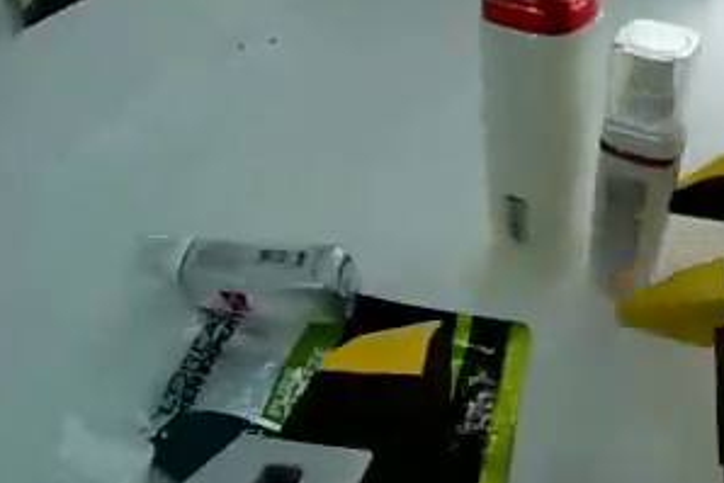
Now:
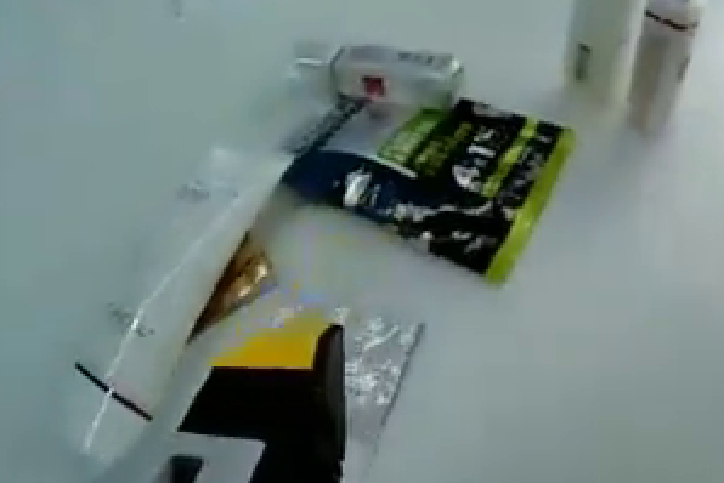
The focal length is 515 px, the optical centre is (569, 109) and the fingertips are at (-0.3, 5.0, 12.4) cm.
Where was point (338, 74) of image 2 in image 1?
[191, 287]
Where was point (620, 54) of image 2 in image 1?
[571, 201]
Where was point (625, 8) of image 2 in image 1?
[567, 135]
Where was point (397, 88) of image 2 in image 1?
[266, 302]
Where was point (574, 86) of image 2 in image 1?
[511, 247]
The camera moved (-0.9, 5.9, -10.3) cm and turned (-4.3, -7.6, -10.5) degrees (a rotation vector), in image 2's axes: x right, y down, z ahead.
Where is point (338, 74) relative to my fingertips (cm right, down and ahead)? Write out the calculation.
In image 1: (191, 287)
Lens distortion: too large to triangulate
Depth by eye ≈ 30.7 cm
Right of the camera ≈ -14.8 cm
Down from the camera ≈ -2.3 cm
Offset = (right, down, depth) - fingertips = (-14.8, -2.3, 30.7) - (-0.3, 5.0, 12.4) = (-14.5, -7.3, 18.3) cm
Between the fingers? no
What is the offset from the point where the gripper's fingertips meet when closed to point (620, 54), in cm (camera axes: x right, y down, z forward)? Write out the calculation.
In image 1: (571, 201)
Lens distortion: small
Corrected for the turn = (571, 201) rotated by (4.3, 7.6, 10.5) degrees = (626, 167)
Parallax in y = 167 - 54 = 113 px
Pixels from centre = 167 - 109 = 58 px
Depth = (focal length * move down - pixels from centre * move ahead) / parallax = (515 * 5.9 - 58 * (-10.3)) / 113 = (3038.5 - (-597.4)) / 113 = 3635.9 / 113 = 32.2 cm
Right of the camera = (x - centre x) * depth / focal length = (620 - 569) * 32.2 / 515 = 3.2 cm
Down from the camera = (y - centre y) * depth / focal length = (54 - 109) * 32.2 / 515 = -3.4 cm
Offset = (right, down, depth) - fingertips = (3.2, -3.4, 32.2) - (-0.3, 5.0, 12.4) = (3.5, -8.4, 19.8) cm
Between the fingers? no
